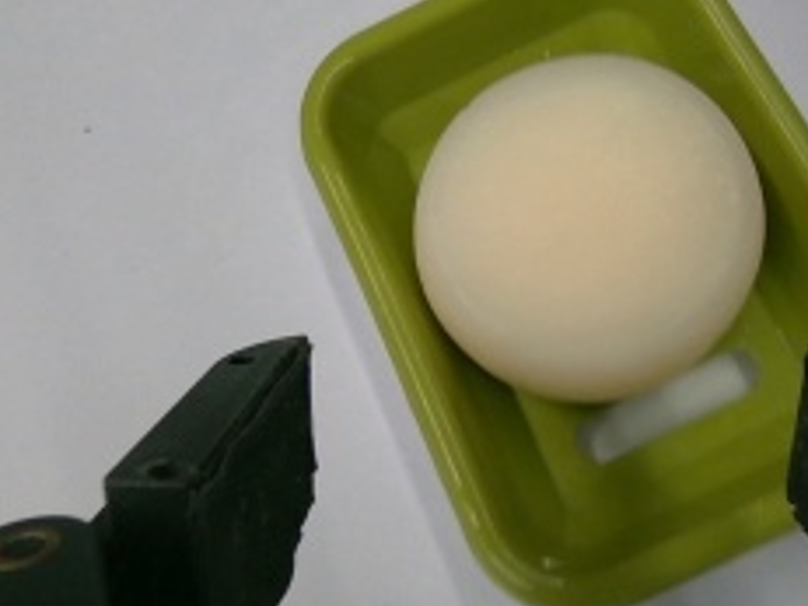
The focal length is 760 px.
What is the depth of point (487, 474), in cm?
14.4
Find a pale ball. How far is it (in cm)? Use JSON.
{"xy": [589, 243], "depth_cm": 13.4}
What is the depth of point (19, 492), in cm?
19.3
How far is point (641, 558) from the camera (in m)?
0.13
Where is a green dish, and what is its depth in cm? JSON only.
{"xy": [369, 134], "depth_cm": 17.7}
